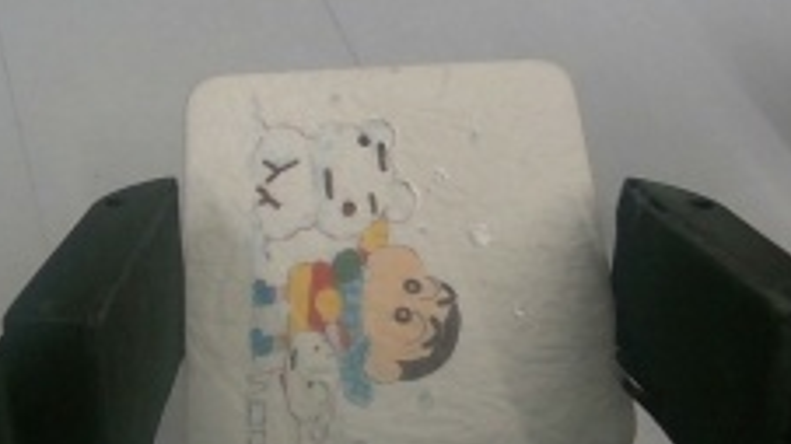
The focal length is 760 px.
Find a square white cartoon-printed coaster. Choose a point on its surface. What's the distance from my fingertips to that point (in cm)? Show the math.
Where the fingertips would meet: pixel (391, 235), depth ≈ 11.2 cm
Square white cartoon-printed coaster: pixel (400, 326), depth ≈ 8.6 cm
Forward = object depth − fingertip depth = 8.6 − 11.2 = -2.6 cm
Right of the fingertips ≈ -0.1 cm
Down from the fingertips ≈ 0.9 cm
Total distance = √(forward² + right² + down²) = √((-2.6)² + (-0.1)² + 0.9²) = 2.8 cm
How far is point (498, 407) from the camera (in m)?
0.083
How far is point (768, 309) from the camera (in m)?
0.065
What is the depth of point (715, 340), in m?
0.072
